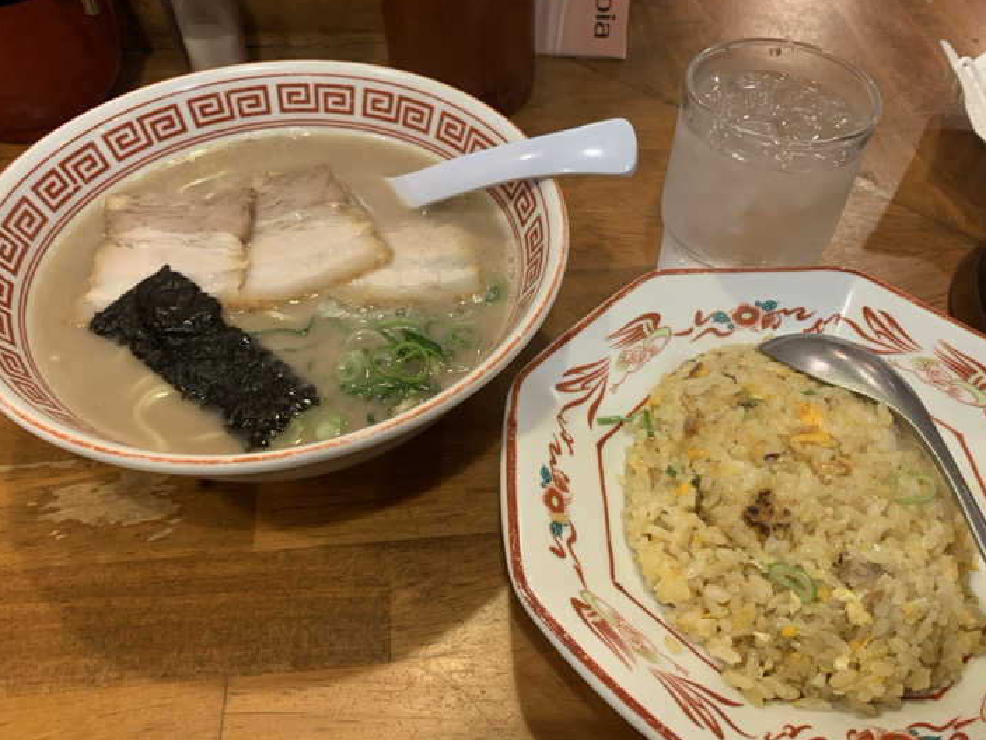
From the camera, how far is the spot at 268,541? A rough figure will do.
33 cm
Distance of the spot at 489,655 from the lens? A rough figure will do.
31 cm
I want to know how far the nori seaweed sheet at 206,356 is from the sliced chashu pork at 171,241. A rough figure will do.
6 cm
distance from camera to the nori seaweed sheet? A rough figure will do.
34 cm
What's the depth of the spot at 58,258 in this frame? A rough figure will do.
36 cm
Q: distance between the drinking glass at 764,154 and the white plastic spoon at 527,163? A rough figure will do.
9 cm
I want to know how far the spot at 58,258 is from the ramen broth at 282,328. A rough figure will do.
8 cm
